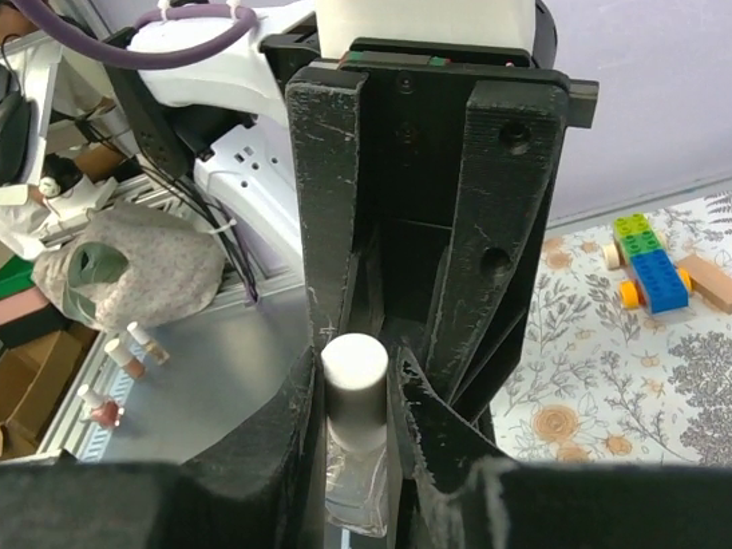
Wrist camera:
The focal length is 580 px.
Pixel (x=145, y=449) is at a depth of 687 mm.
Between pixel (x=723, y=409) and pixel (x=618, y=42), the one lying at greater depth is pixel (x=618, y=42).
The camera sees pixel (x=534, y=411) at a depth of 532 mm.
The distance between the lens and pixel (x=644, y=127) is 710 mm.
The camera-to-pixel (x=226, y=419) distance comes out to 674 mm.
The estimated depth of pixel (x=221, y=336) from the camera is 802 mm.
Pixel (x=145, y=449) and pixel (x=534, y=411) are 457 mm apart.
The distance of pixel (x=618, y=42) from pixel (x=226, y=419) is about 619 mm.
